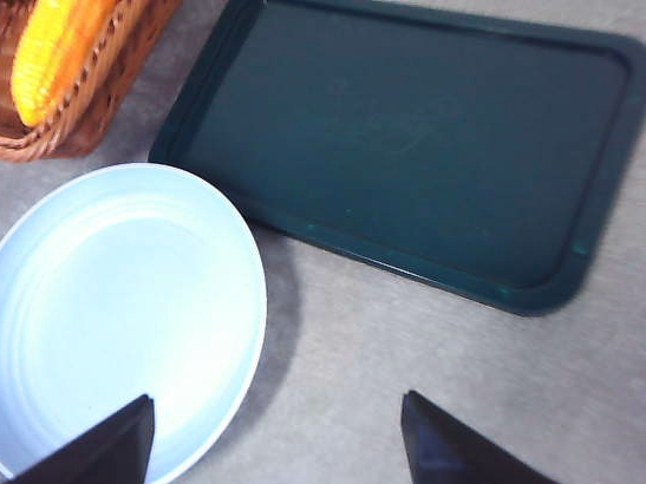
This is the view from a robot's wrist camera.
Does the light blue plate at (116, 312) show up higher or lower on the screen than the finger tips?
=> Higher.
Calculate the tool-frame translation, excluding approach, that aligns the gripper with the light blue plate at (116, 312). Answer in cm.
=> Left 10.1 cm / down 6.6 cm.
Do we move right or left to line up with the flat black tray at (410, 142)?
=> Right.
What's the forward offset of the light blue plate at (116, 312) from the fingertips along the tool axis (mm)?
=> 199 mm.
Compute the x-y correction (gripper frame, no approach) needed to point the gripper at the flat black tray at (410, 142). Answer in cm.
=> Right 7.6 cm / up 3.6 cm.
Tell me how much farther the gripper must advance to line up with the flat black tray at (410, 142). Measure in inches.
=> 8.3 in.
